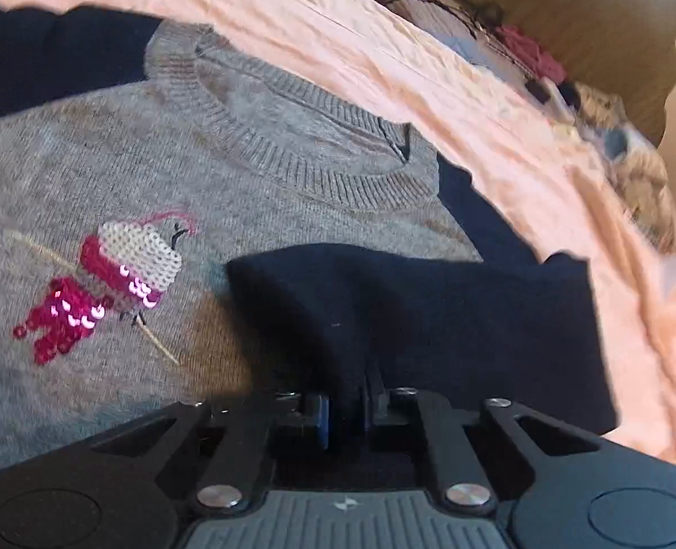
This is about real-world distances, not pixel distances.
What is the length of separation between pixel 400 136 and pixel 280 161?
11.1cm

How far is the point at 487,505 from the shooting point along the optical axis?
0.056 meters

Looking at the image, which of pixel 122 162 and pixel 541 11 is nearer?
pixel 122 162

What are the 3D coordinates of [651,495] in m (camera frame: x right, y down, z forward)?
(0.052, 0.037, 0.048)

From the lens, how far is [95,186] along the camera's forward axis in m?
0.135

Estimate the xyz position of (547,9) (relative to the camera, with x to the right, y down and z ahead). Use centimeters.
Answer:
(69.1, -87.6, 107.7)

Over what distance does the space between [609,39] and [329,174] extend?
1.600 metres

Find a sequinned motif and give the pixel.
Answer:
[113,282]

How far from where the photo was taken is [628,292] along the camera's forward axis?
427 millimetres

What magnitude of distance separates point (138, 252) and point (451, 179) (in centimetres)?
21.8

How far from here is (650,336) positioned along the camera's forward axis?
41.3cm

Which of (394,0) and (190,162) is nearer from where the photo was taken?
(190,162)

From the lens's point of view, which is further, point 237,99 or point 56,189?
point 237,99

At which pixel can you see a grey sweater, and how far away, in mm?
(39, 187), 121 mm

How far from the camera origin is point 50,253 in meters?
0.115

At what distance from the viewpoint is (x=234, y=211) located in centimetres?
16.7

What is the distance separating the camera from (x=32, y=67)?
0.136 meters

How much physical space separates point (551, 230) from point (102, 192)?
360 millimetres

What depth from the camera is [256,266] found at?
14.6 centimetres
